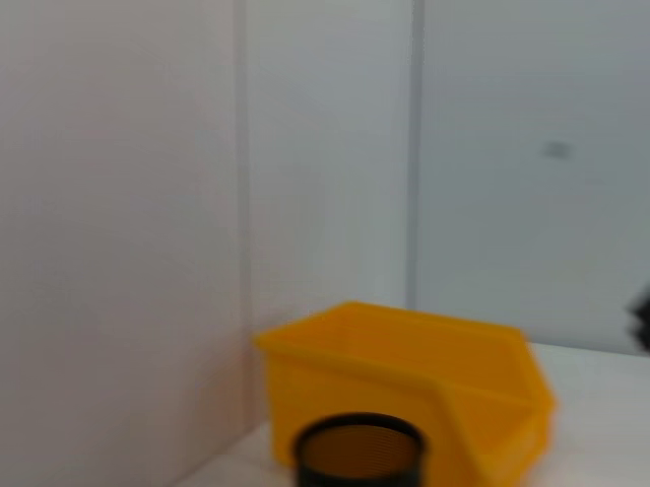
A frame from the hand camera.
Depth to the spot at pixel <118, 146>, please.
A. 1389 millimetres B. 478 millimetres C. 2368 millimetres D. 815 millimetres
B
What is the Euclidean distance between the spot at pixel <462, 86> and the spot at pixel <615, 274>?
A. 132 millimetres B. 342 millimetres C. 212 millimetres D. 82 millimetres
B
Calculate the distance from the spot at pixel <249, 72> to the spot at pixel <182, 360>.
A. 503 millimetres B. 1594 millimetres C. 896 millimetres D. 283 millimetres
D
camera to the spot at pixel <182, 360> distance pls
A. 560 millimetres B. 1150 millimetres
A
Of the spot at pixel <359, 166> and the spot at pixel <38, 190>, which one is farther from the camera?
A. the spot at pixel <359, 166> B. the spot at pixel <38, 190>
A
So how far away from us is the spot at pixel <615, 274> in this picture?
A. 2764 millimetres B. 852 millimetres C. 4980 millimetres D. 1534 millimetres
B
Looking at this photo, would you say the spot at pixel <249, 72> is nearer to the camera than the spot at pixel <462, 86>?
A. No B. Yes
B
